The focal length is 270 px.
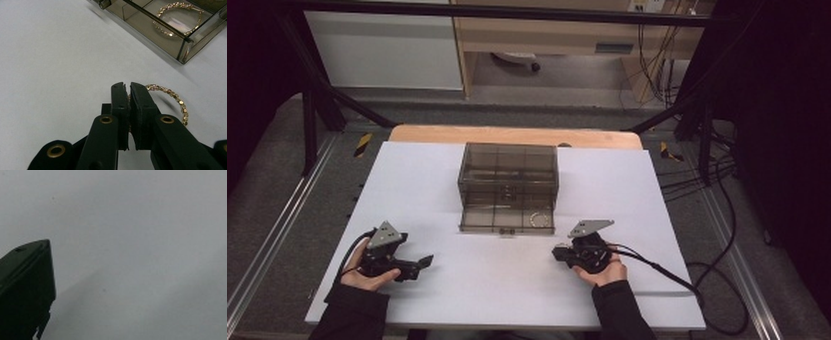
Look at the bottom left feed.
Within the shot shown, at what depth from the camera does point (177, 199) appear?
14.1 cm

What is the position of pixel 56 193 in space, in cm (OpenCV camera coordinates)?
(-2.9, -3.3, 14.6)

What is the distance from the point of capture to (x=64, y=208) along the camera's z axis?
0.464 ft

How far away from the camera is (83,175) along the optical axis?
151mm

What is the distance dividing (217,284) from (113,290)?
0.150ft

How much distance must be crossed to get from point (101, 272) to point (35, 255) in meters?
0.046

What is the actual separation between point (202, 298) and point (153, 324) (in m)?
0.024

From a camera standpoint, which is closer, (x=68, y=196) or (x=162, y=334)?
(x=162, y=334)

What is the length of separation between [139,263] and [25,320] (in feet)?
0.199

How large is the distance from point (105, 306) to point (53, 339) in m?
0.023

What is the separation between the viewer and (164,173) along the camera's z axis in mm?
150

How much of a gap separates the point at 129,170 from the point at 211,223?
5.5 cm

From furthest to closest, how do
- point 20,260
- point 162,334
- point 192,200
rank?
point 192,200
point 162,334
point 20,260

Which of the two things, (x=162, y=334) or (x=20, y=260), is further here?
(x=162, y=334)

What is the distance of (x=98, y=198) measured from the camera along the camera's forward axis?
5.65 inches

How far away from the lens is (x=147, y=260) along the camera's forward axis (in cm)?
12.5

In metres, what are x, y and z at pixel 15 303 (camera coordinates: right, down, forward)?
(-0.024, 0.012, 0.072)

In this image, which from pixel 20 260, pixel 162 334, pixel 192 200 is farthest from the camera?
pixel 192 200

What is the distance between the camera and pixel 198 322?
11.0 centimetres

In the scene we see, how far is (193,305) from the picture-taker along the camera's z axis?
0.372 feet

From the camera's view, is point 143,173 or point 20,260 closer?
point 20,260

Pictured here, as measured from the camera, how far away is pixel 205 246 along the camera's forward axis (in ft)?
0.414

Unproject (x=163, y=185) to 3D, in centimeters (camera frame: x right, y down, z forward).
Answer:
(2.8, -3.8, 14.6)
